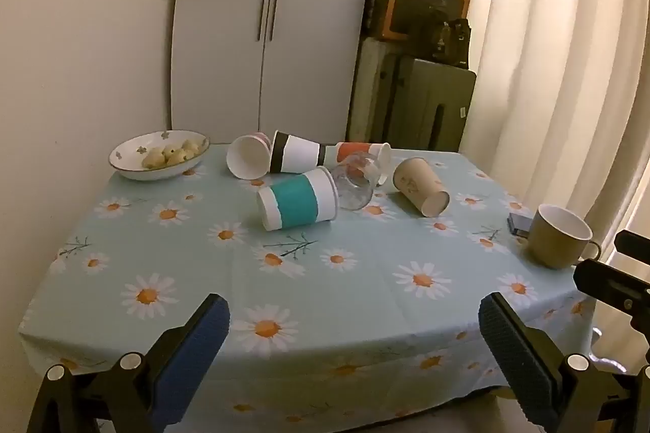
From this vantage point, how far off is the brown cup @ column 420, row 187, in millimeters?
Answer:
473 millimeters
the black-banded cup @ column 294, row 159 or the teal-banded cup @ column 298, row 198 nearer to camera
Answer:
The teal-banded cup
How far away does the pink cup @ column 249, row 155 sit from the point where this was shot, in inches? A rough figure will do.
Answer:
19 inches
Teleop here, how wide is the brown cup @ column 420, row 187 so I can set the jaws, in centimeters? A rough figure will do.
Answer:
6 centimeters
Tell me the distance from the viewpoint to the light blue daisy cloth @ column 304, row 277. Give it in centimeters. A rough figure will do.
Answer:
33 centimeters
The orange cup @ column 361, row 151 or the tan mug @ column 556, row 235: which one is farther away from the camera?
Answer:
The orange cup
